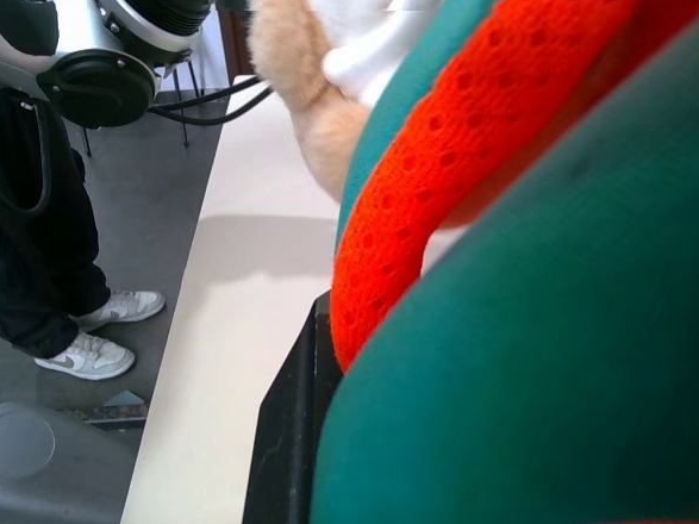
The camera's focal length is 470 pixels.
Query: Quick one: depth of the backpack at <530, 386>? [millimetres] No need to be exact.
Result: 61 mm.
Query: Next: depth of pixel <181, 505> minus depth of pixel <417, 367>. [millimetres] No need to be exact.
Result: 167 mm.
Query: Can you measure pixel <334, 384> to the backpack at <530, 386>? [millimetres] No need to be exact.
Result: 26 mm.
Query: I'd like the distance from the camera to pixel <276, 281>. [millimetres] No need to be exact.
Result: 343 mm.
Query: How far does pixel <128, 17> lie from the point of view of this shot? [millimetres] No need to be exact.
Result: 257 mm.
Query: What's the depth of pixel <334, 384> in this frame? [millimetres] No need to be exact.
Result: 68 mm.
